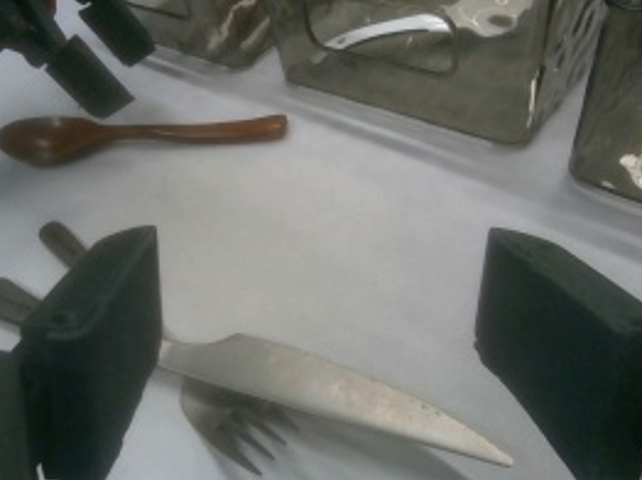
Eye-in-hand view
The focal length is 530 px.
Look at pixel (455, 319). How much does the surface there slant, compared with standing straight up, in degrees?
90
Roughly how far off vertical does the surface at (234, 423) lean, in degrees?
81
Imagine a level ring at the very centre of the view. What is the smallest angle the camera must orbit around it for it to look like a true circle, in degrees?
42
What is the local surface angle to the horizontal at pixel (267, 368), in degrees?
7
